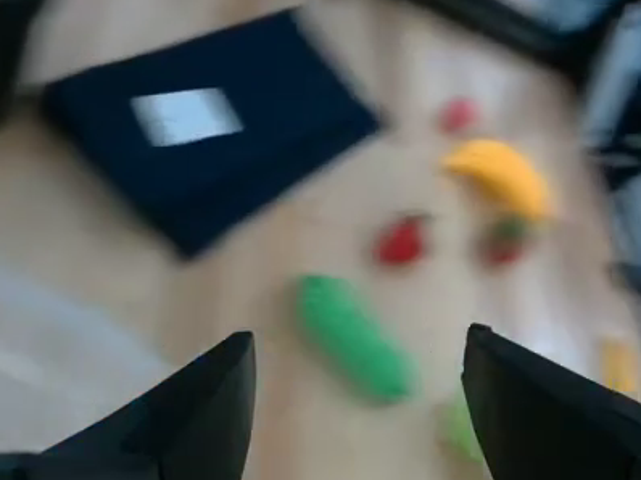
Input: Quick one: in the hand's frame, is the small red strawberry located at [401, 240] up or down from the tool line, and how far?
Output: The gripper should go 5 centimetres down.
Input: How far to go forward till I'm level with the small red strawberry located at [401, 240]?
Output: 23 centimetres or so.
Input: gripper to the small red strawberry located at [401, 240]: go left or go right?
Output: I'd say right.
